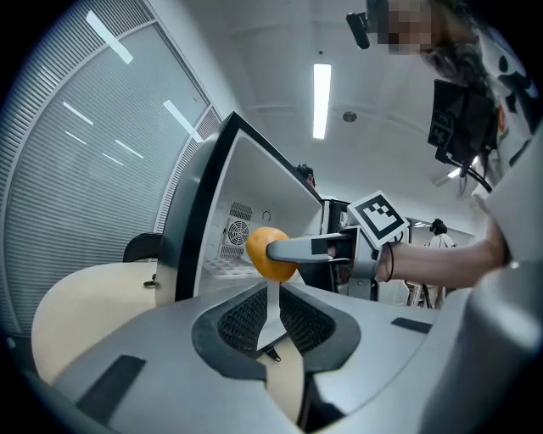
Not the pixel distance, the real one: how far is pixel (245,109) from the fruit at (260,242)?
253.4 cm
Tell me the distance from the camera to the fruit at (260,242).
18.4 cm
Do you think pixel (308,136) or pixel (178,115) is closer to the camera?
pixel (178,115)
